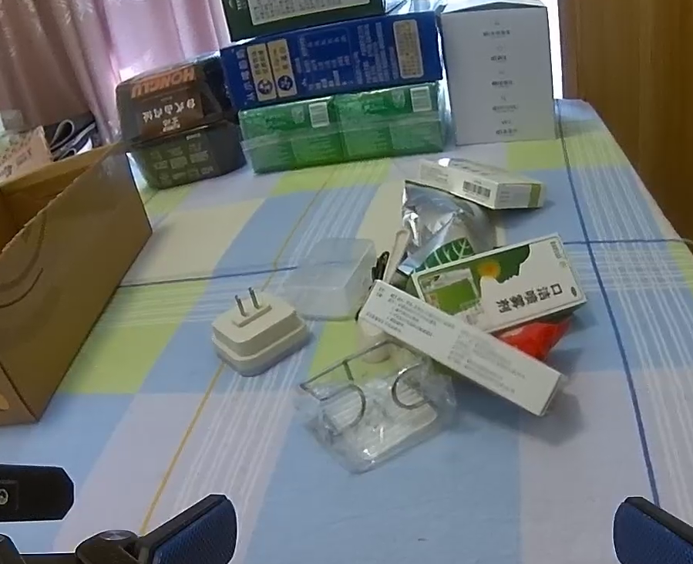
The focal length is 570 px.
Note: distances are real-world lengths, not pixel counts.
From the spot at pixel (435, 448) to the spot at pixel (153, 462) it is 19.0cm.
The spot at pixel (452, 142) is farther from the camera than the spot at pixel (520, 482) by 44.4cm.
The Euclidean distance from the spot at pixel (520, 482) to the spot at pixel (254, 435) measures 17.3cm.
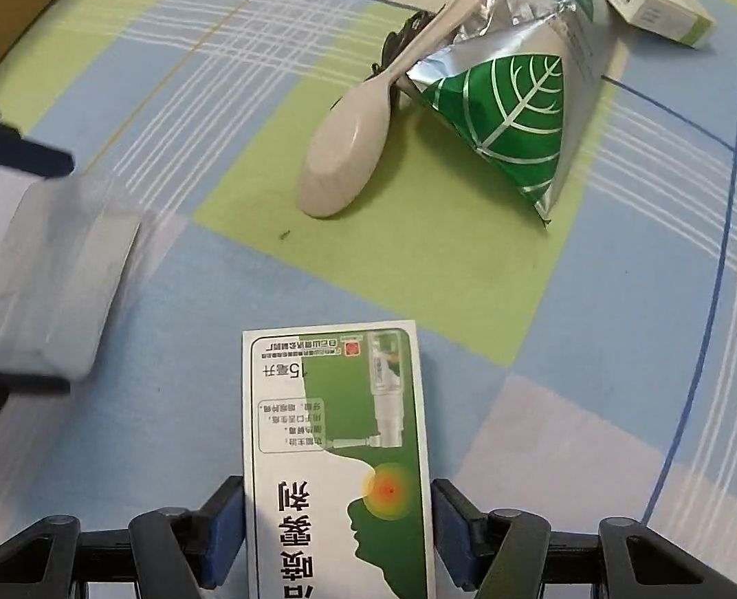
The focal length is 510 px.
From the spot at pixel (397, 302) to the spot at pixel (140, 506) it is 12.4cm.
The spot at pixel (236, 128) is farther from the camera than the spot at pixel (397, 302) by 3.7cm.
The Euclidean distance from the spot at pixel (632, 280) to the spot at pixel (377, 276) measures 10.6cm.
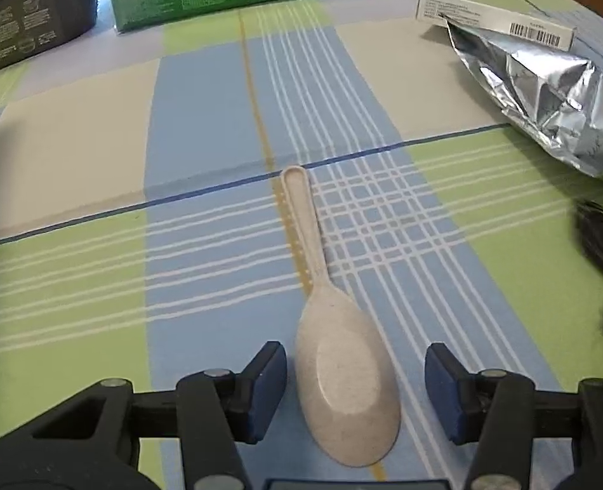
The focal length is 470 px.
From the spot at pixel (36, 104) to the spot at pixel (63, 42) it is 11.9cm.
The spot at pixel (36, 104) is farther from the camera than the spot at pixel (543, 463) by 19.4cm.
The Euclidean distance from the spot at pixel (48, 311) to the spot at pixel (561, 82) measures 28.4cm.
